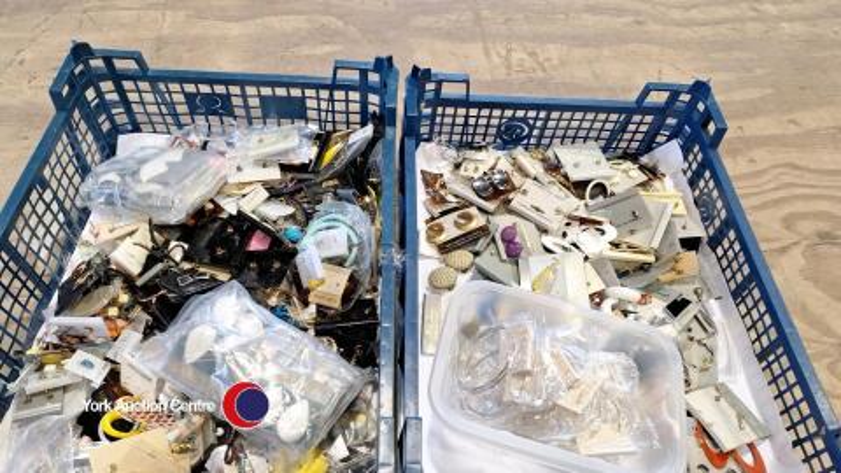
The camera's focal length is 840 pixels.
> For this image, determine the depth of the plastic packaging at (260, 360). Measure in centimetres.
79.3 centimetres.
